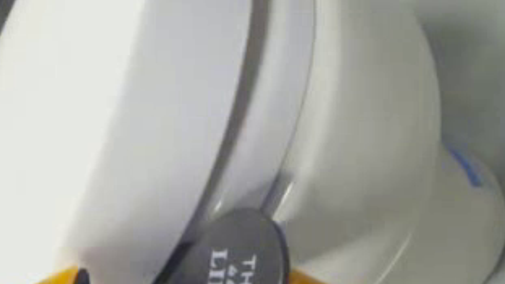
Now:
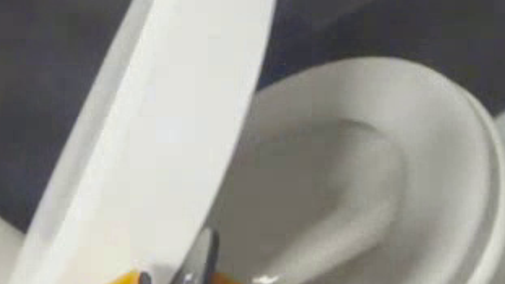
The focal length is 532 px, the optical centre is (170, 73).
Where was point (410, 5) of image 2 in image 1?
out of view
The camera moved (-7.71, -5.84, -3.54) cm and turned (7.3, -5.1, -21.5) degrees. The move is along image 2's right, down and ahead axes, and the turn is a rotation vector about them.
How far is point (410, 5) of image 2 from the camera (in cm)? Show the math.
Same point in image 1: out of view, so can't triangulate
Depth by eye ≈ 66.8 cm
